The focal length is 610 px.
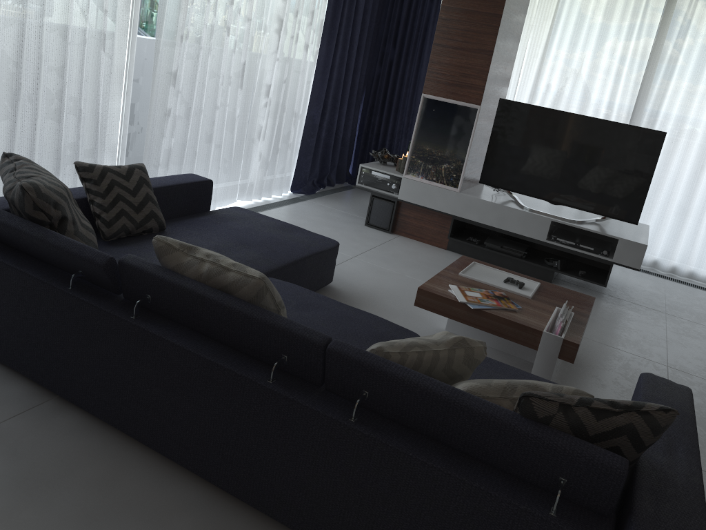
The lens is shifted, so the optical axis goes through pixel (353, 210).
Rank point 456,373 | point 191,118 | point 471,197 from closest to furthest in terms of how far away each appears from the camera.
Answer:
point 456,373 < point 191,118 < point 471,197

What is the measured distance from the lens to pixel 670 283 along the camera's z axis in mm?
5359

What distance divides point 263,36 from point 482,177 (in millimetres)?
2096

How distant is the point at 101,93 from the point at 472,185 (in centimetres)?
305

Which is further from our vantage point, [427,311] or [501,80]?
[501,80]

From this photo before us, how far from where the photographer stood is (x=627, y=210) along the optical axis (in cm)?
454

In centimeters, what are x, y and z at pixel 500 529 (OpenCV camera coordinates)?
(36, 78, 150)

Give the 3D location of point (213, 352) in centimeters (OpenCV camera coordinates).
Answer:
(-43, 44, 189)

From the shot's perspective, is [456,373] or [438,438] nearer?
[438,438]

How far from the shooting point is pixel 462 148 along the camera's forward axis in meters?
4.85

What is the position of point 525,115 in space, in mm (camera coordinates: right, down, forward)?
(1352, -743, 4769)

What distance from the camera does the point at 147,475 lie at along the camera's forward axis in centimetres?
195

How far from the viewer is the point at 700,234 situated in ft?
18.2

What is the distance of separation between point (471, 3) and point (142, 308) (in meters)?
3.63

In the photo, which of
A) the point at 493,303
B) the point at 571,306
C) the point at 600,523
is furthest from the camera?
the point at 571,306

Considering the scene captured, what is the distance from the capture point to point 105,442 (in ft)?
6.75

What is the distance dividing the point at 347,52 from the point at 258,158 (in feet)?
5.06

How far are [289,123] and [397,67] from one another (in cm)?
163

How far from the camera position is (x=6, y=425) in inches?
80.7

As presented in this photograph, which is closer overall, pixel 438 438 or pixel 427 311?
pixel 438 438

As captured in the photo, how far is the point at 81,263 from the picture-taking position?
6.84 ft

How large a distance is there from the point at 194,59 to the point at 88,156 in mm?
1011

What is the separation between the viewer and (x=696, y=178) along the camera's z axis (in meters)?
5.44
